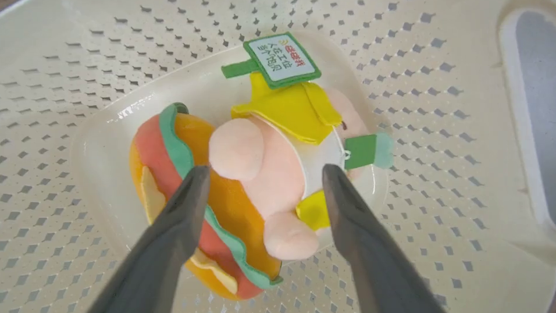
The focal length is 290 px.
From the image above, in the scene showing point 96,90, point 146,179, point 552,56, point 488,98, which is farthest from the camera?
point 552,56

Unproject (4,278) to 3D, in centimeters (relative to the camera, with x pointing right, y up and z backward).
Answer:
(-16.8, -7.5, -16.4)

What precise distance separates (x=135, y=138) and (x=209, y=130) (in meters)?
0.045

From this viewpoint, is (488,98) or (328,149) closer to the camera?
(488,98)

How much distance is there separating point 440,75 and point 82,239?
0.893 feet

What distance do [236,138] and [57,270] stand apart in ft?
0.551

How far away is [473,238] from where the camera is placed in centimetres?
15.4

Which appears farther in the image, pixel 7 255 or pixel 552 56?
pixel 552 56

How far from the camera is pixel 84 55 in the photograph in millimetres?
141

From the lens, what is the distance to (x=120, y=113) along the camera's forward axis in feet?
0.756

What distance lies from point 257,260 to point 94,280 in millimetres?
142

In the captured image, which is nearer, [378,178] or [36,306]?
[36,306]

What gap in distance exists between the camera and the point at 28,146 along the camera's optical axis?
0.614 ft

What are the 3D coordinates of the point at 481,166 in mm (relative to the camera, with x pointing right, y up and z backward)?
(100, -5, -140)

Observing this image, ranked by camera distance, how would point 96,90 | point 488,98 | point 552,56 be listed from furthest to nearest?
point 552,56 → point 96,90 → point 488,98

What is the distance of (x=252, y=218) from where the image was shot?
0.175m

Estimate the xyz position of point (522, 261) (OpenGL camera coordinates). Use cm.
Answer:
(11.2, -4.8, -12.8)

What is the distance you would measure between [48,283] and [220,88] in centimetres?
18.5

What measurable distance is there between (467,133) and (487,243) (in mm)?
58

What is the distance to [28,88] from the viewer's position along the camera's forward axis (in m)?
0.145

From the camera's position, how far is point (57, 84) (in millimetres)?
158

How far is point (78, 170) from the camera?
9.14 inches

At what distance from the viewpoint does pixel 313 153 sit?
0.171m
